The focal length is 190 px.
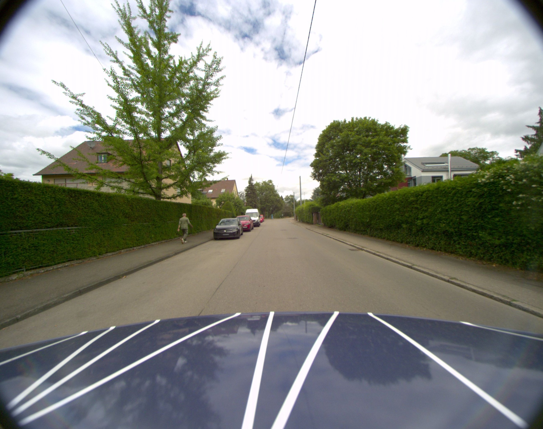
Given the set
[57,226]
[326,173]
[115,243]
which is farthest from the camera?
[326,173]

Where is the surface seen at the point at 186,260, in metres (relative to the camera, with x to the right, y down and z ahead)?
(-3.43, 1.75, 7.64)

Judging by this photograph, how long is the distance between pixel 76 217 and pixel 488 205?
1166 centimetres

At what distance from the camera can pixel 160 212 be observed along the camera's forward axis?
10.4 meters

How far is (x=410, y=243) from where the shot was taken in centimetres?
811

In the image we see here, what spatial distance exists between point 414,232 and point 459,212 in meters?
2.34

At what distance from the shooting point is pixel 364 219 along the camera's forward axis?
1139 cm

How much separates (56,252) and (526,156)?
53.6 metres

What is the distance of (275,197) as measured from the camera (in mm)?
72955

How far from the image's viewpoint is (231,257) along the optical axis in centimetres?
779

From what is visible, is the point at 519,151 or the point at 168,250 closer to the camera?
the point at 168,250

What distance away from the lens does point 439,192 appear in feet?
20.3

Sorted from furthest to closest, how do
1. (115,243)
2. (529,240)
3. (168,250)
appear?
(168,250) > (115,243) > (529,240)

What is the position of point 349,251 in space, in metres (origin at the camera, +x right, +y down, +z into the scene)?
(3.65, 1.67, 9.10)

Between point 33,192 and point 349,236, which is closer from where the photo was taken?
point 33,192

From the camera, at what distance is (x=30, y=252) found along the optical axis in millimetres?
4902

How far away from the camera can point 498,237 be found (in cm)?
470

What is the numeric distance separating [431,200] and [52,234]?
11.8 metres

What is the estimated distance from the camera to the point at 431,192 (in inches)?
261

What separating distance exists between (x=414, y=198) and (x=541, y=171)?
11.3 feet

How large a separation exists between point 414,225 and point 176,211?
12.6 m

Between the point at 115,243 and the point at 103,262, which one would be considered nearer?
the point at 103,262

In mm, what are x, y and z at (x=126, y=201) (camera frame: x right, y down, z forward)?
(-6056, -626, 7885)
